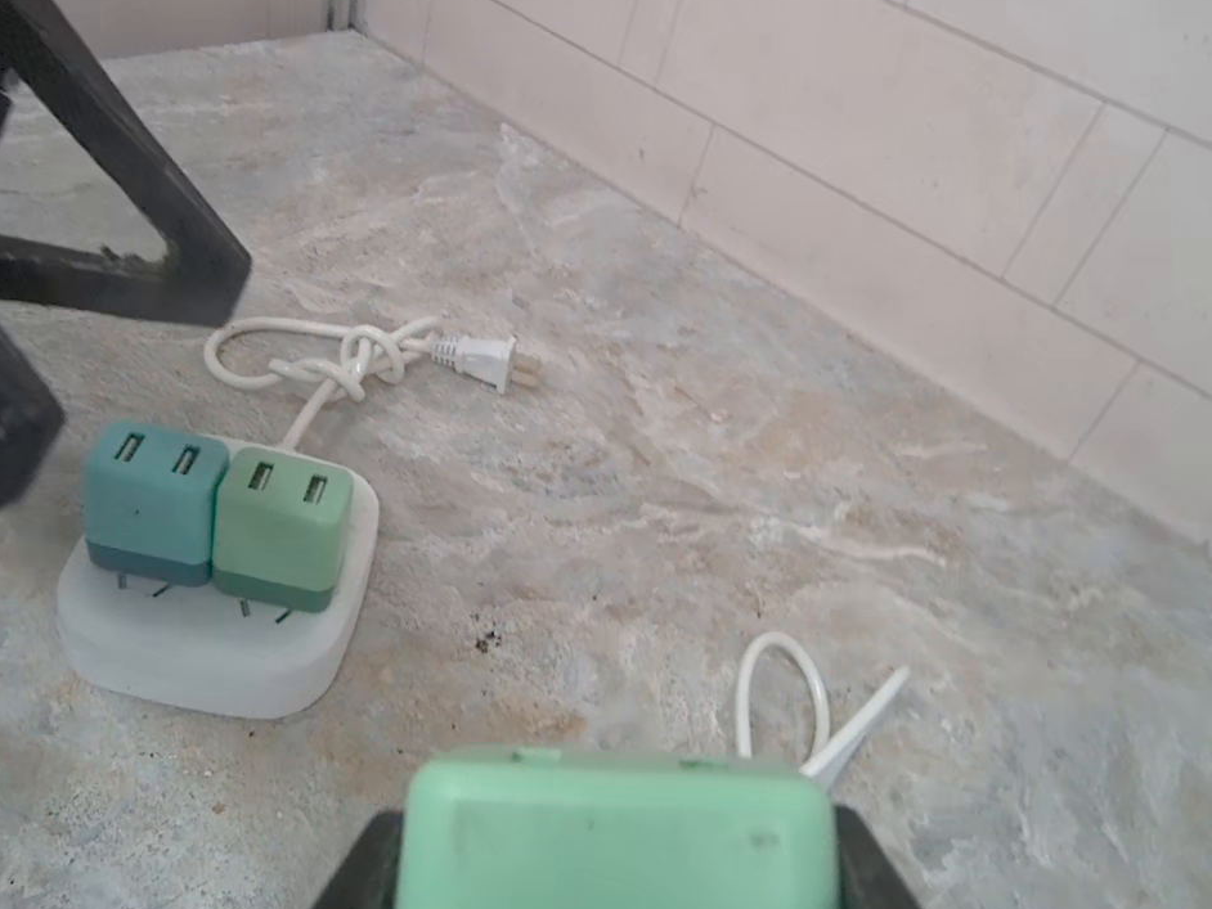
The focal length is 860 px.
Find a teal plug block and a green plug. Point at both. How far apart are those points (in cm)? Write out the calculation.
Teal plug block: at (151, 467), depth ~ 28.0 cm
Green plug: at (288, 494), depth ~ 28.5 cm
Gap in the image plane ~ 4.3 cm
Depth gap = 28.5 - 28.0 = 0.5 cm
Straight-line distance = sqrt(gap in the image plane**2 + depth gap**2) = sqrt(4.3**2 + 0.5**2) = 4.3 cm
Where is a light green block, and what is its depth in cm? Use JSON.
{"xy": [614, 891], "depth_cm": 7.5}
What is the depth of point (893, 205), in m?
0.62
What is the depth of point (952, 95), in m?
0.57
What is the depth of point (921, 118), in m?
0.59
